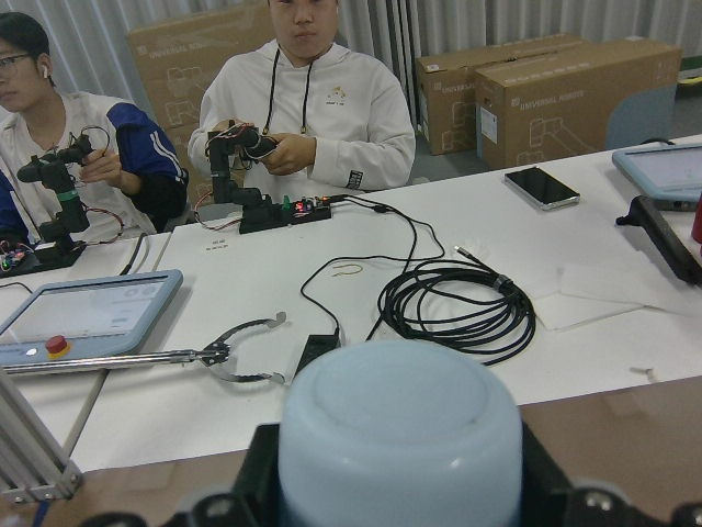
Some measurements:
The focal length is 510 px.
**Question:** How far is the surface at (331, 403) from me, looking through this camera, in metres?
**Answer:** 0.116 metres

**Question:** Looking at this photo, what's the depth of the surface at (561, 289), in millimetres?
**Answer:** 771 millimetres

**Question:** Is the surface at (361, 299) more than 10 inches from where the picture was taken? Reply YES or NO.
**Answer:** YES

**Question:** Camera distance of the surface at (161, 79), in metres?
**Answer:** 2.611 metres

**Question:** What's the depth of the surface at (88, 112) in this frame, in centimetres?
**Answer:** 137.0 centimetres

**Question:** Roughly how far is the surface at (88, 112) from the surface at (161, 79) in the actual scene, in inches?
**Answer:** 54.2 inches

